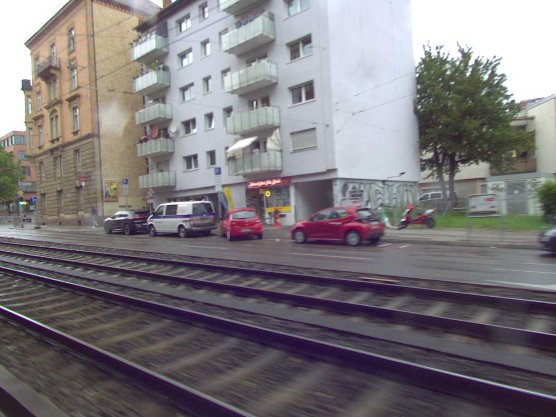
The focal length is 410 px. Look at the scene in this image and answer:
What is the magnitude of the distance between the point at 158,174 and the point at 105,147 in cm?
559

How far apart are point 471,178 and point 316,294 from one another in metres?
40.1

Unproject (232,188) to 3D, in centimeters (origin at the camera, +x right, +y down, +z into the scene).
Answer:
(-322, -136, 2879)

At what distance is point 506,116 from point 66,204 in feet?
127

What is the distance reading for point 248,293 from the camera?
9337mm

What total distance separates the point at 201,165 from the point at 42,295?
21067mm

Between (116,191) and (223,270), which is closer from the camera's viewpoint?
(223,270)

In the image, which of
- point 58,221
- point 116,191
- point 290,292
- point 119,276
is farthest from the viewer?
point 58,221

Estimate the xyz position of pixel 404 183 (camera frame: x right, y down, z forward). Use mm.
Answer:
(9171, -1782, 30079)

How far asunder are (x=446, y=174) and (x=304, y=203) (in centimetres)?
1799

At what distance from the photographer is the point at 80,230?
37.2 metres

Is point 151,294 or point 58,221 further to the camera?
point 58,221

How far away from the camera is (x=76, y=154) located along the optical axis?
3675cm

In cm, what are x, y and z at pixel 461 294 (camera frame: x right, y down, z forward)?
(382, 174, 865)

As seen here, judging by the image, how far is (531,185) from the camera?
84.4 feet

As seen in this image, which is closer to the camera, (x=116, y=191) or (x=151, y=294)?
(x=151, y=294)

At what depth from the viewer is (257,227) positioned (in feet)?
64.8

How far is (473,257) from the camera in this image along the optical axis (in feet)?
46.9

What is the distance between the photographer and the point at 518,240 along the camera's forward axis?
1745 cm

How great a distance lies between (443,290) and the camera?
29.9ft

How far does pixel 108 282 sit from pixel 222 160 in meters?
17.6

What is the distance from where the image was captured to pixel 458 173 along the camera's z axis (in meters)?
36.4

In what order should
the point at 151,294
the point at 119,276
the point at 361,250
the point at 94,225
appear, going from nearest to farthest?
the point at 151,294, the point at 119,276, the point at 361,250, the point at 94,225
